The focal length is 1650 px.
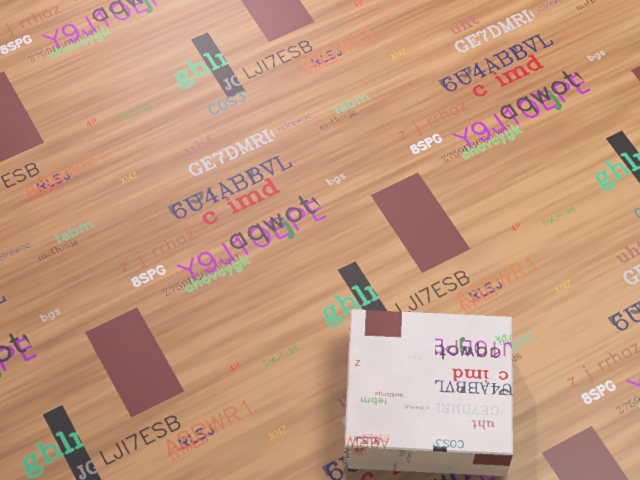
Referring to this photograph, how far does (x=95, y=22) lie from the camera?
3.092 feet

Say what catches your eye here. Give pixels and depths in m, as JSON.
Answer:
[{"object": "box", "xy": [429, 393], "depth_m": 0.800}]

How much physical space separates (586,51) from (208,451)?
31.8 centimetres

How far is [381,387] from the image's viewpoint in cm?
80.2

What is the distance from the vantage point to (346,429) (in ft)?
2.595

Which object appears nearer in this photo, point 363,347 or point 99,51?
point 363,347

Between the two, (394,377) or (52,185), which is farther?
(52,185)

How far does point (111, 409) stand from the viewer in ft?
2.712

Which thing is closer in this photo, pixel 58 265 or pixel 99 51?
pixel 58 265

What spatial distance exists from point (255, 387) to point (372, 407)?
0.069 m

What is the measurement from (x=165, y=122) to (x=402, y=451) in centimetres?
24.0

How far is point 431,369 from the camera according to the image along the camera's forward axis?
0.806 metres

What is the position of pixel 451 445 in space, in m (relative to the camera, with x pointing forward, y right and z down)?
(0.787, 0.063, 0.098)

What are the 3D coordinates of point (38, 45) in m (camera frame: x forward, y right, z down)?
(0.934, -0.159, -0.110)

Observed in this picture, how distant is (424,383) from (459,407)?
0.068 feet

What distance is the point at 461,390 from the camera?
0.801 m

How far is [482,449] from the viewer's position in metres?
0.786

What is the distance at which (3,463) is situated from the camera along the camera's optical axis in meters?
0.812
